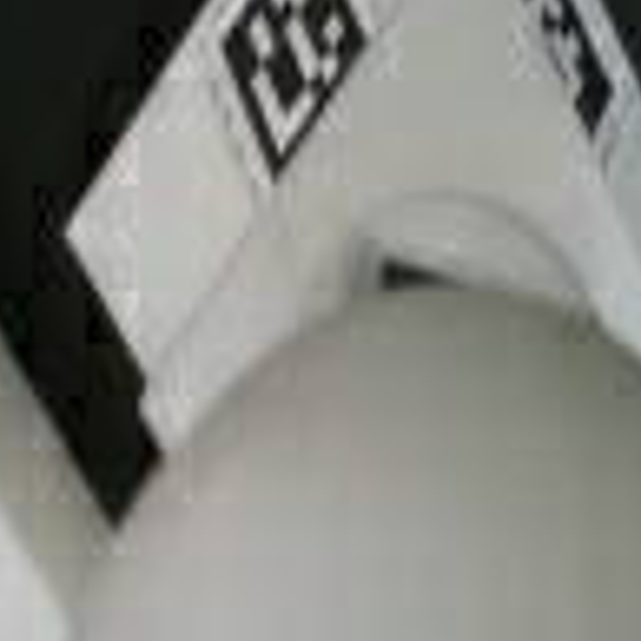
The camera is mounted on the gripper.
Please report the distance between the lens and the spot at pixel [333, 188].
about 0.130 metres
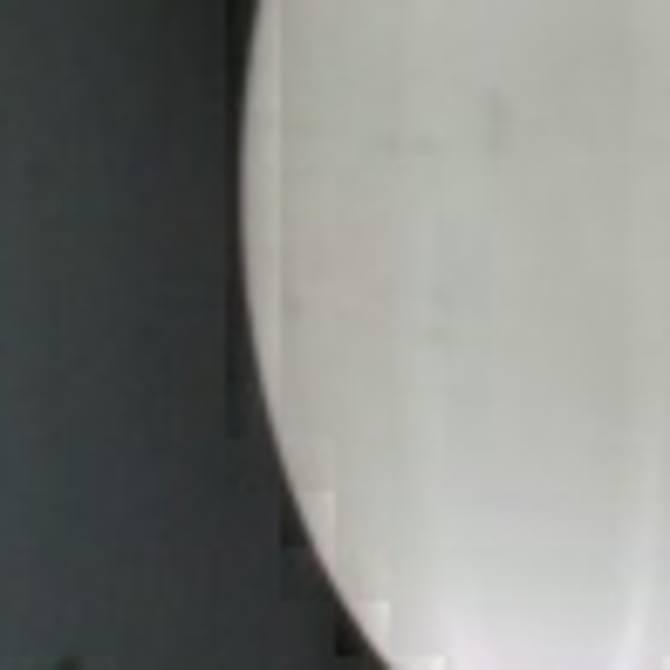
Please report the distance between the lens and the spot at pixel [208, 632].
about 0.150 metres
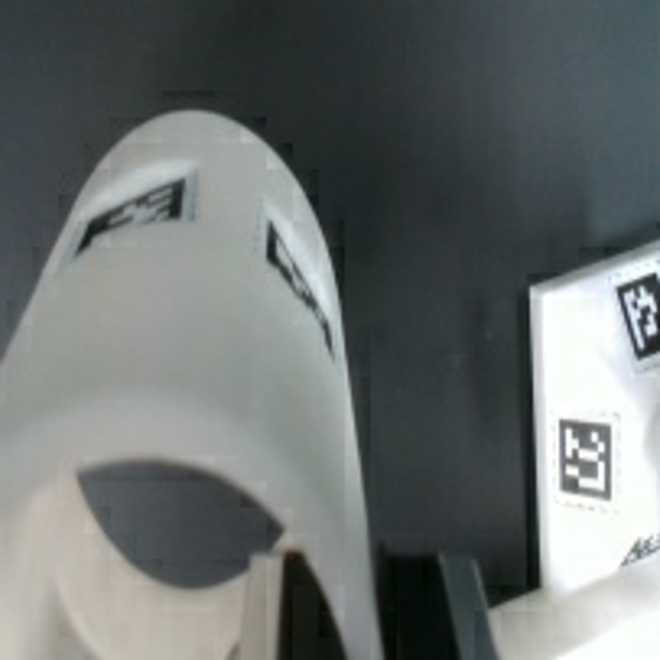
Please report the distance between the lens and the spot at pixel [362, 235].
about 0.217 metres
